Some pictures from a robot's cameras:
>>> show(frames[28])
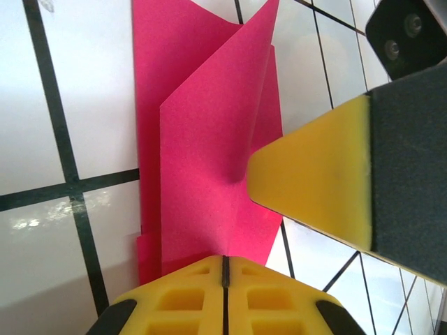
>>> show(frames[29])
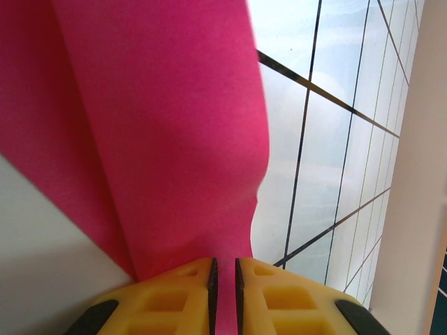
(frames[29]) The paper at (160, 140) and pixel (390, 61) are 367 mm apart.
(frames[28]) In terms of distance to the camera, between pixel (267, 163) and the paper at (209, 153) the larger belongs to the paper at (209, 153).
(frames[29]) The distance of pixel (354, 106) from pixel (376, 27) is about 85 mm.
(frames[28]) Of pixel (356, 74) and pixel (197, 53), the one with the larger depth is pixel (356, 74).
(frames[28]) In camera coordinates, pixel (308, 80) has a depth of 198 mm.
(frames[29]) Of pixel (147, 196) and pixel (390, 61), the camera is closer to pixel (147, 196).
